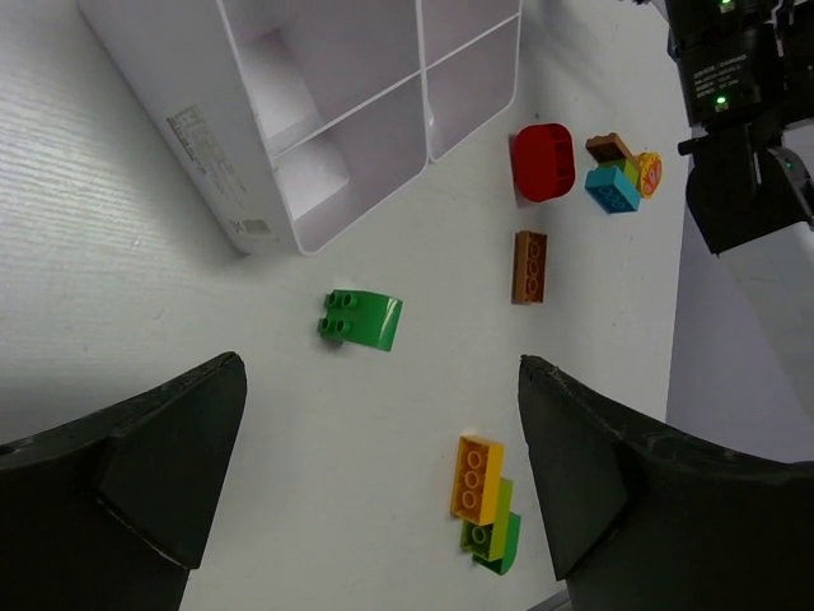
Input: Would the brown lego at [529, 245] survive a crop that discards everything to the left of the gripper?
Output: yes
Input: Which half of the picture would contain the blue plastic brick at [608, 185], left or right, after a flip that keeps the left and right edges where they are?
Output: right
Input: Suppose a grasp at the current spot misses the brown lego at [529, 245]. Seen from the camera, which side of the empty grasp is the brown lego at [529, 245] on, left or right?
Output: right
